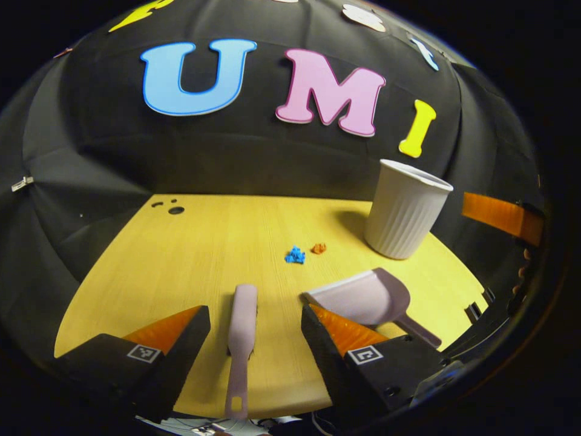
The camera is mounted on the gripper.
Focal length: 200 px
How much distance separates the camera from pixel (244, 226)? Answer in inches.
20.3 inches

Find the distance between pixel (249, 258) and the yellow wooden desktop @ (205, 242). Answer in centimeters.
11.8 centimeters

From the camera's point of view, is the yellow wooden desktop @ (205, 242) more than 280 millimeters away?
yes

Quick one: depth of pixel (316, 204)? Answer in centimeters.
73.5 centimeters

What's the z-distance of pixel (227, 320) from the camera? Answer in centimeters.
25.8 centimeters

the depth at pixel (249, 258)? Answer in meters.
0.405 meters

